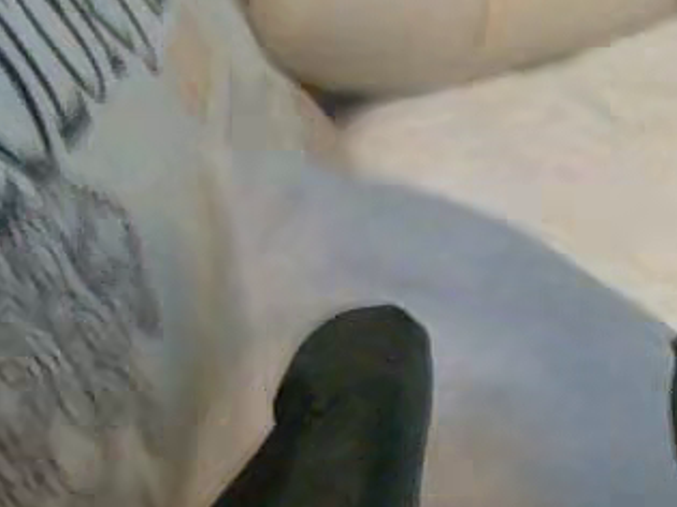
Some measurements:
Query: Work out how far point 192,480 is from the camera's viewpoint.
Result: 26 cm.
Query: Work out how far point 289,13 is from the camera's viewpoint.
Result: 94 cm.
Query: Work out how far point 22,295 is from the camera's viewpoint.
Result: 23 cm.
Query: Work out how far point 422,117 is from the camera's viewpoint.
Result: 97 cm.
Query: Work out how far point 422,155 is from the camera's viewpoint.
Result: 88 cm.
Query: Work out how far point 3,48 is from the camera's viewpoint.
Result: 29 cm.
